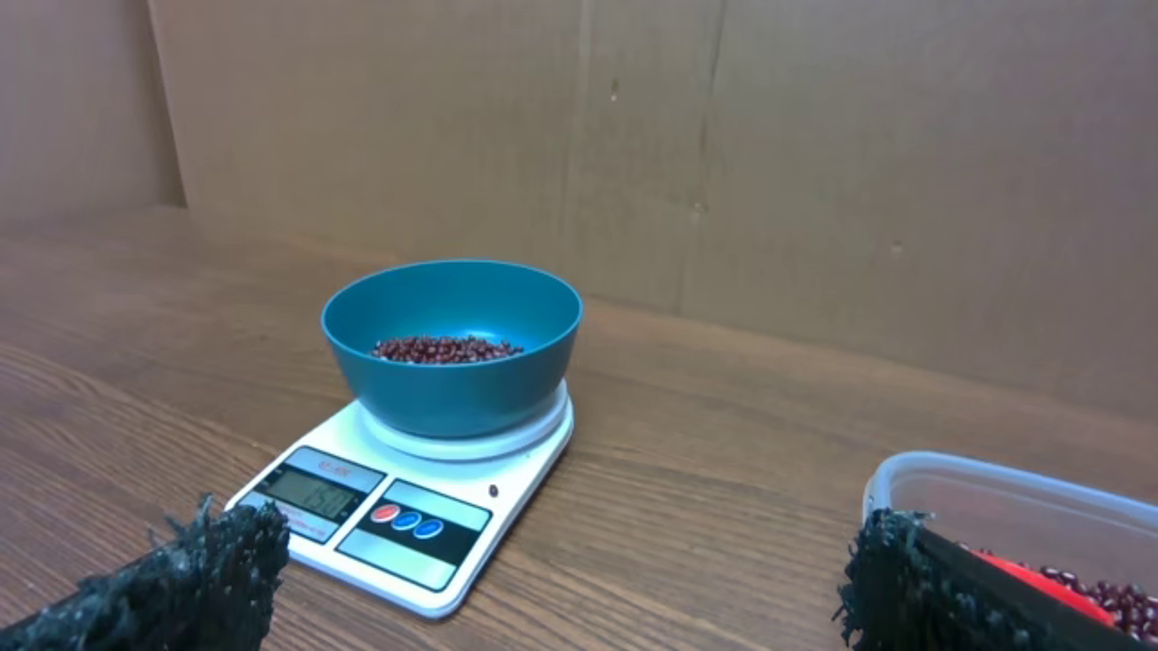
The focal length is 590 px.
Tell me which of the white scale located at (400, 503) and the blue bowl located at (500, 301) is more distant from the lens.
The blue bowl is deeper.
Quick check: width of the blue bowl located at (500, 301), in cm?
13.7 cm
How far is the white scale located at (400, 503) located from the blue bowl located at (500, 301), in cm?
That's roughly 18.2 cm.
